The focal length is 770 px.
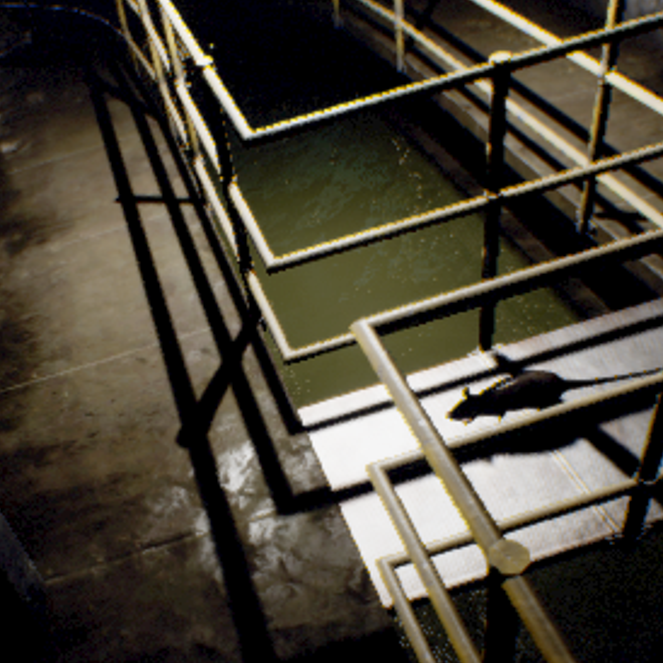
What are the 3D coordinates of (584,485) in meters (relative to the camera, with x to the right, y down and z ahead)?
(0.92, 0.59, 2.96)

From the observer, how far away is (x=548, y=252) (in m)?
5.29

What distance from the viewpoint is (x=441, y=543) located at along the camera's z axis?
8.07ft

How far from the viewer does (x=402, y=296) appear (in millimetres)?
5584

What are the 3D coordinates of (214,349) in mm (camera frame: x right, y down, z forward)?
(-587, 101, 3777)

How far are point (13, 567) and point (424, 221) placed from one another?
1963 mm

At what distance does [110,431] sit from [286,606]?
1257 millimetres

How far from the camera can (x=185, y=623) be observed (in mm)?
2602

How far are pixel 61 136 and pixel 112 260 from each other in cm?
196

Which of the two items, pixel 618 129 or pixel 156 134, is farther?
pixel 156 134

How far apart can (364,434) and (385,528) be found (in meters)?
0.50

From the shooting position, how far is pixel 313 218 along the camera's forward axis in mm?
6520

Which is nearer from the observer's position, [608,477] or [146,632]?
[146,632]

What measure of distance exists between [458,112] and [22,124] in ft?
11.2

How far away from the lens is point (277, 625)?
2.57 meters

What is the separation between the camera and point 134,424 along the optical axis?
3.42 metres

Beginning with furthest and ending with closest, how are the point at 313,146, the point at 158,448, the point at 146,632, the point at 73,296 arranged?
the point at 313,146 > the point at 73,296 > the point at 158,448 > the point at 146,632

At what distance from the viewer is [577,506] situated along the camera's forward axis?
8.35 feet

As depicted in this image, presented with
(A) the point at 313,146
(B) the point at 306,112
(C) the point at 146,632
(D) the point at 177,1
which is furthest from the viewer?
(D) the point at 177,1

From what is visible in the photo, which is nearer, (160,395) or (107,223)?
(160,395)

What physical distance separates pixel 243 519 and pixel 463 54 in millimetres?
4341

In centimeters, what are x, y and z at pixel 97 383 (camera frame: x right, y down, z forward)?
(-115, 26, 367)

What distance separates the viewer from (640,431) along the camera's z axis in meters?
3.14
